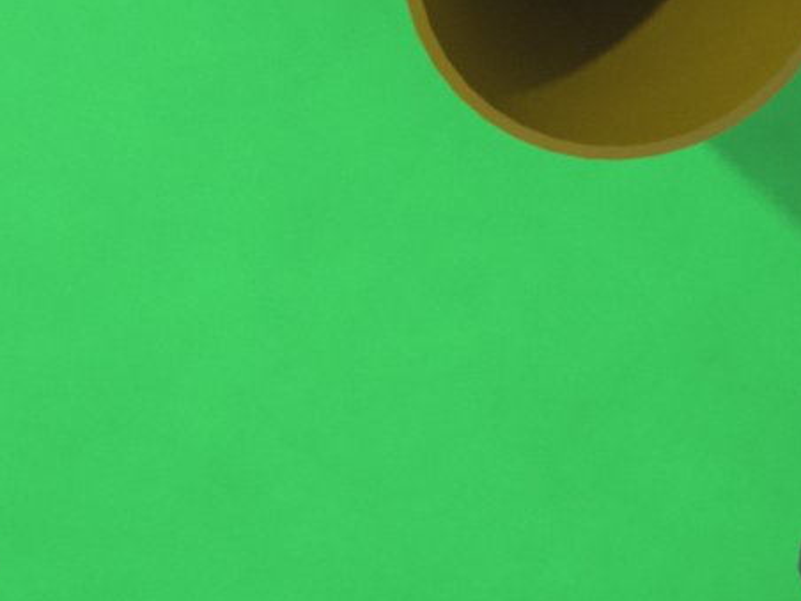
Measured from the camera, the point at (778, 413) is forty-two centimetres away.
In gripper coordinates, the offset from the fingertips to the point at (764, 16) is eight centimetres right, three centimetres up and fourteen centimetres forward.
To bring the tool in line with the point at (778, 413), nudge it right.
